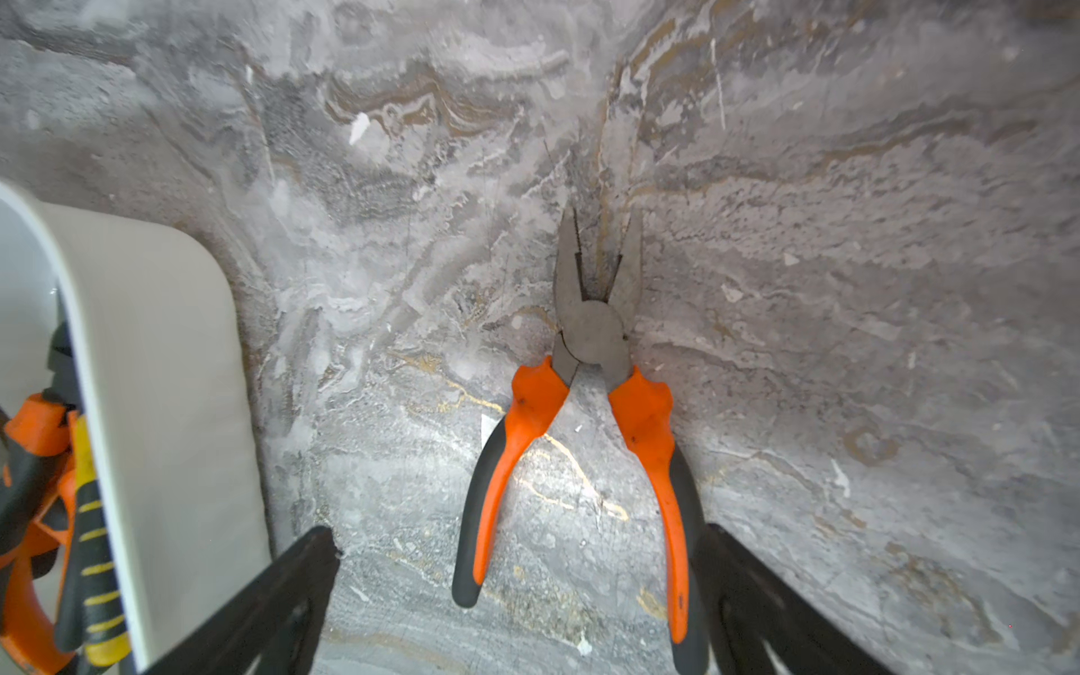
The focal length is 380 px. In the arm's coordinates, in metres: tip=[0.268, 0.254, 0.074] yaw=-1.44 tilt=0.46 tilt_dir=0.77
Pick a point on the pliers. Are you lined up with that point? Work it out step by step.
Pliers: at (594, 338)
Spot straight below the gripper: (564, 453)
Error right in the image ≈ 0.013 m
Error up in the image ≈ 0.047 m
Image right, in the arm's axes = (cos(yaw), sin(yaw)) = (cos(-1.44), sin(-1.44)) = (0.130, -0.991)
Image up, in the arm's axes = (-sin(yaw), cos(yaw)) = (0.991, 0.130)
Move = error right · image right + error up · image up = 0.013 · (0.130, -0.991) + 0.047 · (0.991, 0.130) = (0.048, -0.007) m
Goal = tip + move = (0.268, 0.254) + (0.048, -0.007) = (0.316, 0.247) m
Length of the move = √(0.048² + (-0.007)²) = 0.049 m
Lined up (within 0.02 m)? 0.049 ≥ 0.02, so no
